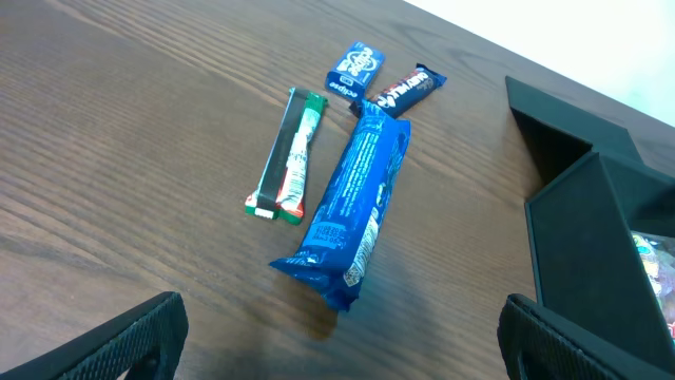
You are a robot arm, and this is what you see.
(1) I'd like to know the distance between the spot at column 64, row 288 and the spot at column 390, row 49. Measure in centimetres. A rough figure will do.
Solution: 40
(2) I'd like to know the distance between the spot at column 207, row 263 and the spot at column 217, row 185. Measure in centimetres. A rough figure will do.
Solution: 6
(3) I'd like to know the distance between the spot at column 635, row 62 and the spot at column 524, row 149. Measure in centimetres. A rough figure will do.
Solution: 33
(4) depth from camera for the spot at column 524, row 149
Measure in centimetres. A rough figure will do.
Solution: 39
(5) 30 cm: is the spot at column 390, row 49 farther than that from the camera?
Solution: yes
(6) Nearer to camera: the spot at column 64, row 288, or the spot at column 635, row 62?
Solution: spot at column 64, row 288
